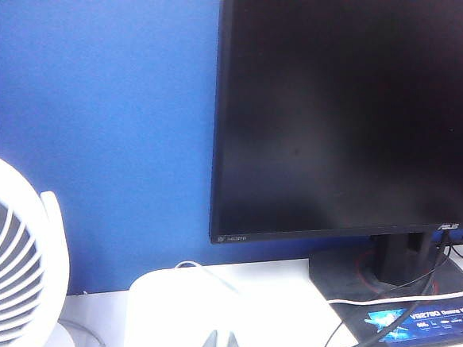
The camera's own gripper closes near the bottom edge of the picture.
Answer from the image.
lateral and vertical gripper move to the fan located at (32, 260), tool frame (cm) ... left: 17.1 / down: 10.8
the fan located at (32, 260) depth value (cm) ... 28.8
